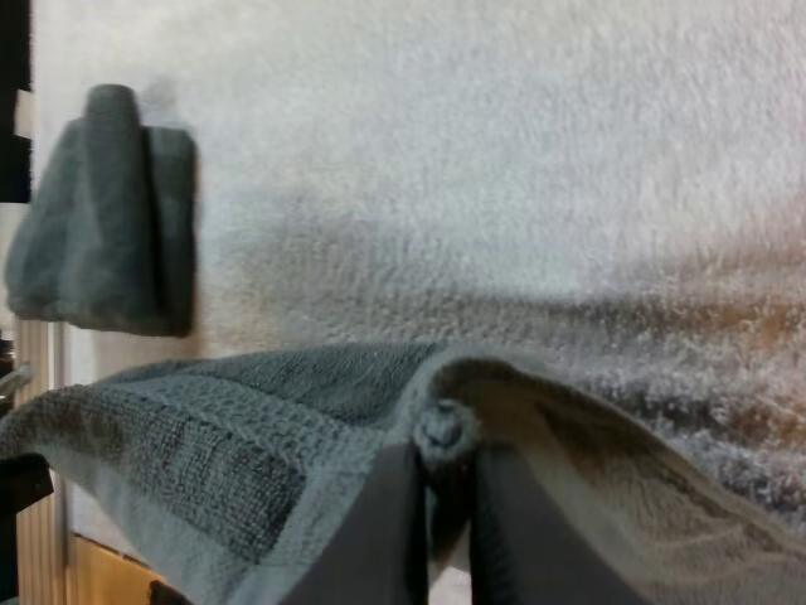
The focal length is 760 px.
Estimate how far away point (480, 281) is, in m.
0.393
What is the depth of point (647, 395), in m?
0.336
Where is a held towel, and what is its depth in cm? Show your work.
Location: (107, 214)
Opposite edges: (98, 330), (108, 84)
Apparent size = √((108 − 98)² + (330 − 84)²) = 246 px
Actual size ≈ 16.9 cm
Depth = focal length × actual size / apparent size = 760 × 16.9 / 246 = 52.2 cm
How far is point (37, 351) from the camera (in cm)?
67.9
